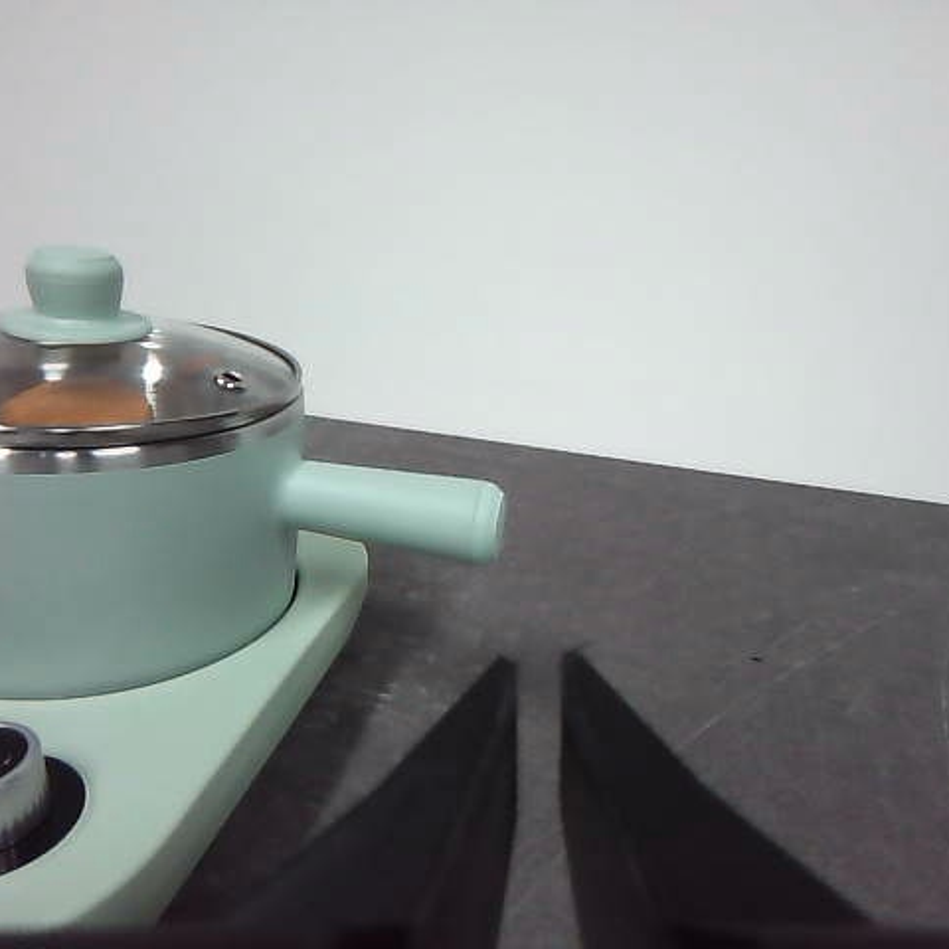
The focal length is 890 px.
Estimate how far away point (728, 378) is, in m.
0.720
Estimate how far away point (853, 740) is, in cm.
40.9
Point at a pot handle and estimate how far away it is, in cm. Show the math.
Pixel: (426, 513)
Edges: (282, 488), (502, 525)
Size in pixels = √((502 − 282)² + (525 − 488)²) = 223 px
Physical size ≈ 8.2 cm
Distance from the camera = focal length × physical size / size in pixels = 890 × 8.2 / 223 = 32.7 cm
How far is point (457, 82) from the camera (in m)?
0.678
